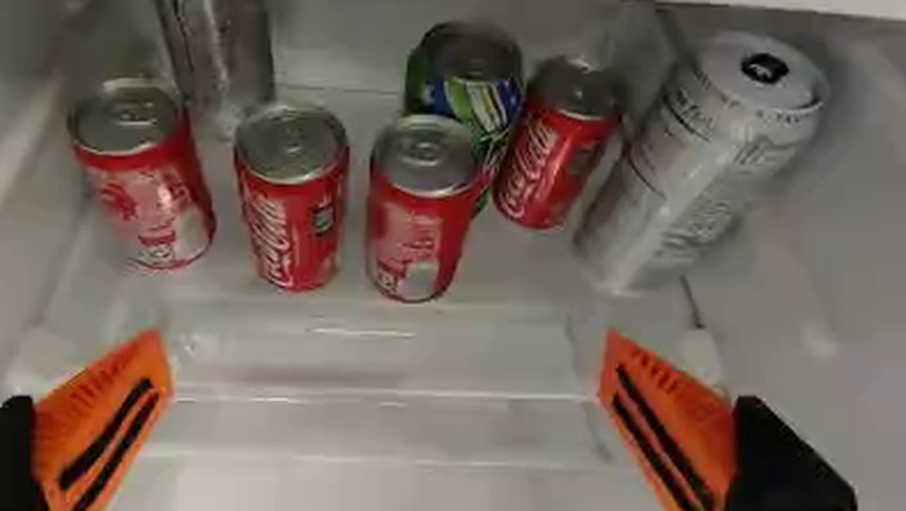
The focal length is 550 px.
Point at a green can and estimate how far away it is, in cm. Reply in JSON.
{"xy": [465, 67], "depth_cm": 29.0}
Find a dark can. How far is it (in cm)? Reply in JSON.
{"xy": [127, 125], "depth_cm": 26.7}
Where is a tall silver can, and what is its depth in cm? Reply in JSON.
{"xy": [736, 111], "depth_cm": 23.1}
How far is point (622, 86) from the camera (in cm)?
30.8
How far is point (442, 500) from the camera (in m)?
0.59
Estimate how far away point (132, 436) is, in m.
0.16
